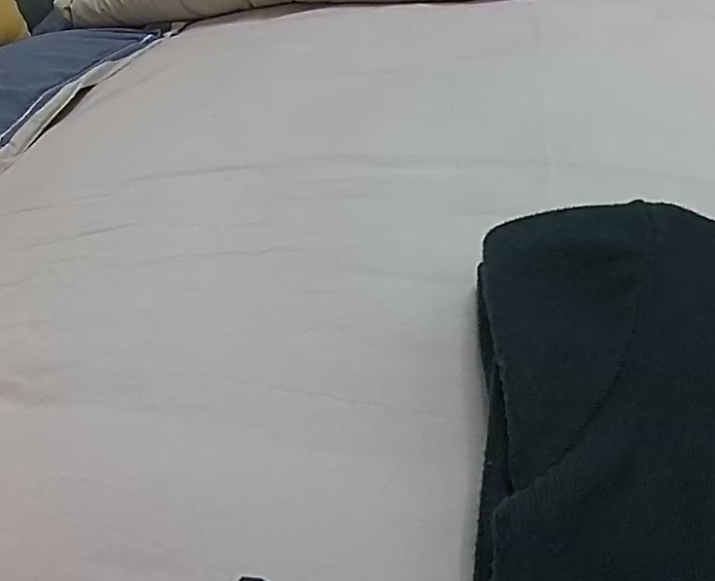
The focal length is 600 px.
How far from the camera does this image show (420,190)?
0.38m

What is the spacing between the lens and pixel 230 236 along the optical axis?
0.38 meters

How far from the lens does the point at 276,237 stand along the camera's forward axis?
366 mm

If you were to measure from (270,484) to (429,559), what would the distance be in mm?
75

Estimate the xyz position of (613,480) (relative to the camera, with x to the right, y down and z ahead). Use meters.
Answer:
(0.091, 0.068, 0.191)

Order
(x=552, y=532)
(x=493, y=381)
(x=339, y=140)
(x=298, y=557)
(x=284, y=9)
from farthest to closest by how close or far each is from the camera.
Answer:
(x=284, y=9) → (x=339, y=140) → (x=493, y=381) → (x=298, y=557) → (x=552, y=532)

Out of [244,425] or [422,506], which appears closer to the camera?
[422,506]

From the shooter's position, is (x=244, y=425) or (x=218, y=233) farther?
(x=218, y=233)

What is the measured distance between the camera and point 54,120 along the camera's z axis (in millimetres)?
722

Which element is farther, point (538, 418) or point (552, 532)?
point (538, 418)

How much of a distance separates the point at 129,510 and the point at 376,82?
1.377 feet

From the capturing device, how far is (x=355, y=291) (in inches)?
12.38

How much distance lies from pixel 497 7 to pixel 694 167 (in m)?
0.42

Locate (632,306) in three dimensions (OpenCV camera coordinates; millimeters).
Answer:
(126, 5, 255)

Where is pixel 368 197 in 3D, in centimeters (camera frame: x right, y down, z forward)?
(0.5, -6.0, 38.1)

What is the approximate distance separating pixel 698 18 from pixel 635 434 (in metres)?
0.66

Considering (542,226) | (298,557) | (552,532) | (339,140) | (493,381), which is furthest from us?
(339,140)

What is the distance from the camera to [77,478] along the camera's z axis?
0.26 meters

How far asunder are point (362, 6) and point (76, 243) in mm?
518

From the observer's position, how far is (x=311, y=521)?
22.1cm

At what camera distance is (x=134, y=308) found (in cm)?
34.9

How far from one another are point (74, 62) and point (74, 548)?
0.79m

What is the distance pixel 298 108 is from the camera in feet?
1.69
